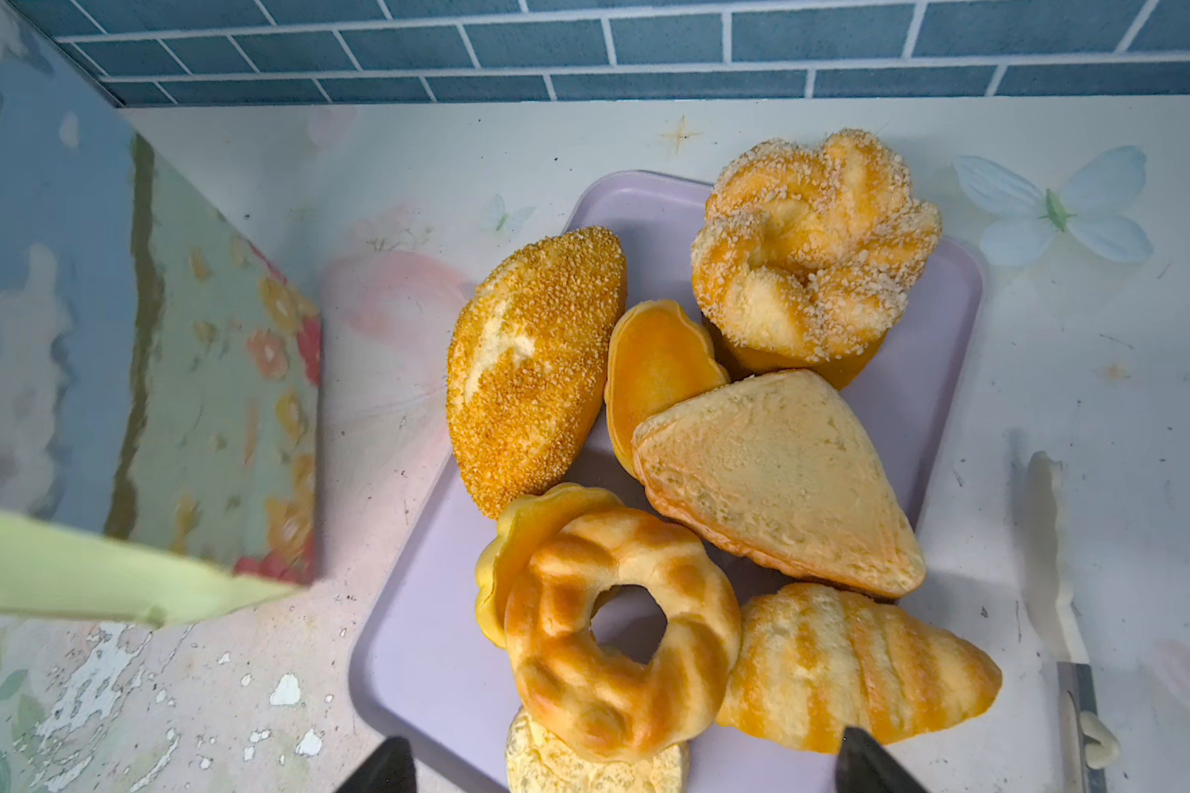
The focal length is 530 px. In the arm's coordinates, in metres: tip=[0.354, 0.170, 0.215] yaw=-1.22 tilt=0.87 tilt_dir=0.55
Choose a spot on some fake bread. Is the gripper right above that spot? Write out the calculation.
Fake bread: pixel (777, 479)
Where the gripper would land: (681, 717)
Error right in the picture ~ 0.049 m
Error up in the picture ~ 0.098 m
Picture right, in the arm's axes = (cos(yaw), sin(yaw)) = (cos(-1.22), sin(-1.22)) = (0.344, -0.939)
Picture up, in the arm's axes = (-sin(yaw), cos(yaw)) = (0.939, 0.344)
Move = error right * picture right + error up * picture up = 0.049 * (0.344, -0.939) + 0.098 * (0.939, 0.344) = (0.109, -0.012) m
Target = tip + move = (0.354, 0.170) + (0.109, -0.012) = (0.463, 0.158) m
Distance to move = sqrt(0.109**2 + (-0.012)**2) = 0.110 m
Lined up (within 0.02 m)? 0.110 >= 0.02, so no
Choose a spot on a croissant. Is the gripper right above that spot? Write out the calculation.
Croissant: pixel (859, 665)
Where the gripper would land: (681, 717)
Error right in the picture ~ 0.073 m
Error up in the picture ~ 0.018 m
Picture right, in the arm's axes = (cos(yaw), sin(yaw)) = (cos(-1.22), sin(-1.22)) = (0.344, -0.939)
Picture up, in the arm's axes = (-sin(yaw), cos(yaw)) = (0.939, 0.344)
Move = error right * picture right + error up * picture up = 0.073 * (0.344, -0.939) + 0.018 * (0.939, 0.344) = (0.042, -0.062) m
Target = tip + move = (0.354, 0.170) + (0.042, -0.062) = (0.396, 0.108) m
Distance to move = sqrt(0.042**2 + (-0.062)**2) = 0.075 m
Lined up (within 0.02 m)? 0.075 >= 0.02, so no
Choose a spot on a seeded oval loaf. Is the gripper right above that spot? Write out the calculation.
Seeded oval loaf: pixel (533, 369)
Where the gripper would land: (681, 717)
Error right in the picture ~ -0.071 m
Error up in the picture ~ 0.158 m
Picture right, in the arm's axes = (cos(yaw), sin(yaw)) = (cos(-1.22), sin(-1.22)) = (0.344, -0.939)
Picture up, in the arm's axes = (-sin(yaw), cos(yaw)) = (0.939, 0.344)
Move = error right * picture right + error up * picture up = -0.071 * (0.344, -0.939) + 0.158 * (0.939, 0.344) = (0.124, 0.121) m
Target = tip + move = (0.354, 0.170) + (0.124, 0.121) = (0.478, 0.291) m
Distance to move = sqrt(0.124**2 + 0.121**2) = 0.173 m
Lined up (within 0.02 m)? 0.173 >= 0.02, so no
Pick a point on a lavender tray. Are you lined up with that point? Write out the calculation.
Lavender tray: pixel (422, 699)
Where the gripper would land: (681, 717)
Error right in the picture ~ -0.157 m
Error up in the picture ~ 0.004 m
Picture right, in the arm's axes = (cos(yaw), sin(yaw)) = (cos(-1.22), sin(-1.22)) = (0.344, -0.939)
Picture up, in the arm's axes = (-sin(yaw), cos(yaw)) = (0.939, 0.344)
Move = error right * picture right + error up * picture up = -0.157 * (0.344, -0.939) + 0.004 * (0.939, 0.344) = (-0.050, 0.149) m
Target = tip + move = (0.354, 0.170) + (-0.050, 0.149) = (0.304, 0.319) m
Distance to move = sqrt((-0.050)**2 + 0.149**2) = 0.157 m
Lined up (within 0.02 m)? 0.157 >= 0.02, so no
